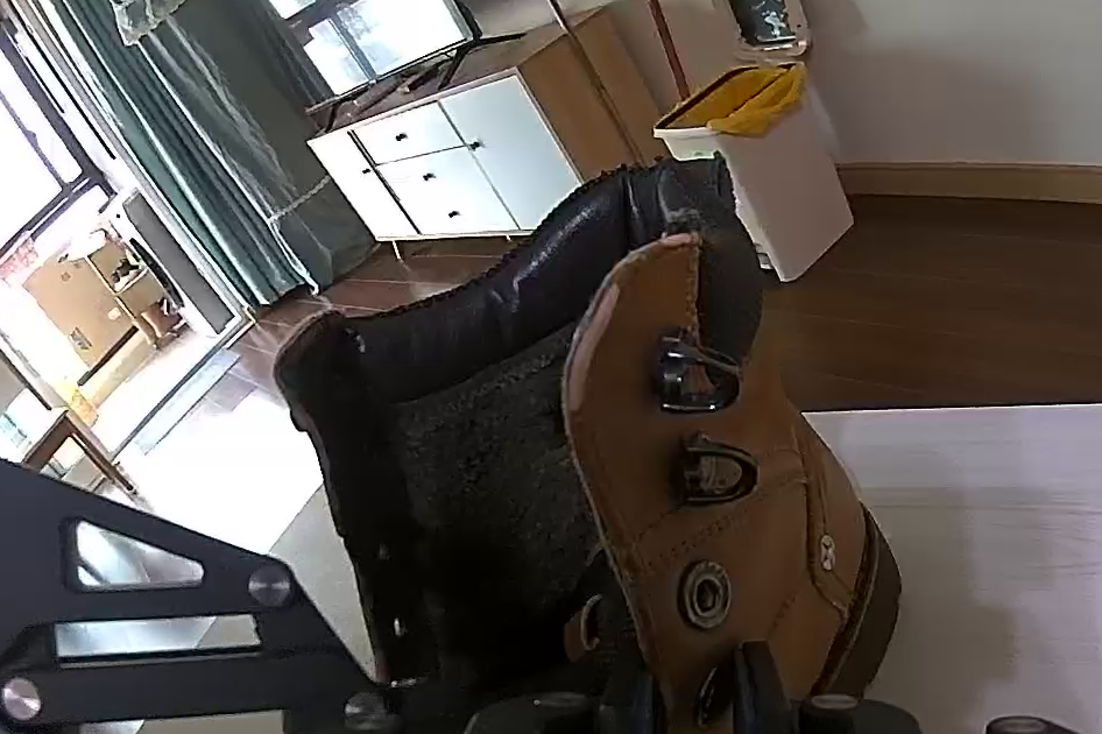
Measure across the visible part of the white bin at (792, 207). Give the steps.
Actual size ~ 41.1 cm
Opposite edges: (705, 87), (837, 239)
Size in pixels = sqrt((837 - 705)**2 + (239 - 87)**2) = 201 px
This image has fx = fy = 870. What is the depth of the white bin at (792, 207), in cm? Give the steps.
Depth = focal length * actual size / size in pixels = 870 * 41.1 / 201 = 177.9 cm
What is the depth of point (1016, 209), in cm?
158.6
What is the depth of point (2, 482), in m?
0.130
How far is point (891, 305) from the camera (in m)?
1.545
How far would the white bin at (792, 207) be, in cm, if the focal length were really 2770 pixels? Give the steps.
Depth = focal length * actual size / size in pixels = 2770 * 41.1 / 201 = 566.4 cm
